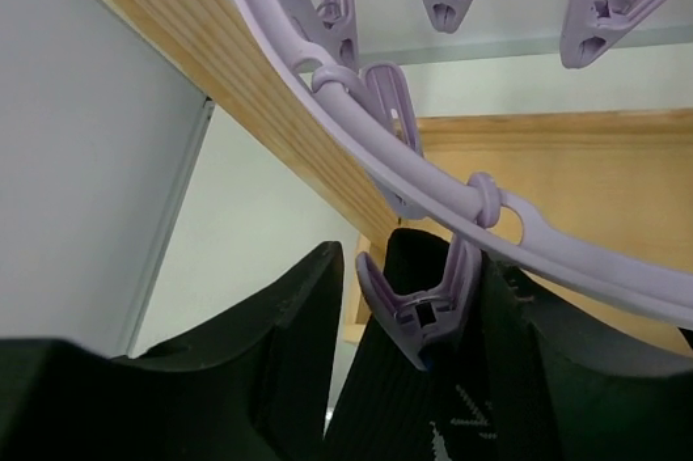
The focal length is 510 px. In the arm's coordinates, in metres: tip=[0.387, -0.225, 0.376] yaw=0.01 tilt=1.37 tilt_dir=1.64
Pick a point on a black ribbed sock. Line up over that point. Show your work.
Black ribbed sock: at (402, 430)
Where the gripper would land: (416, 266)
Offset right in the image ≈ -0.006 m
Offset up in the image ≈ -0.046 m
Image right, in the arm's axes = (cos(yaw), sin(yaw)) = (cos(0.01), sin(0.01)) = (1.000, 0.010)
Image up, in the arm's axes = (-sin(yaw), cos(yaw)) = (-0.010, 1.000)
Move = offset right × image right + offset up × image up = -0.006 × (1.000, 0.010) + (-0.046) × (-0.010, 1.000) = (-0.006, -0.046) m
New position = tip + move = (0.387, -0.225) + (-0.006, -0.046) = (0.381, -0.271) m
Distance to move = √((-0.006)² + (-0.046)²) = 0.046 m
Already lined up (within 0.02 m)? 0.046 ≥ 0.02, so no
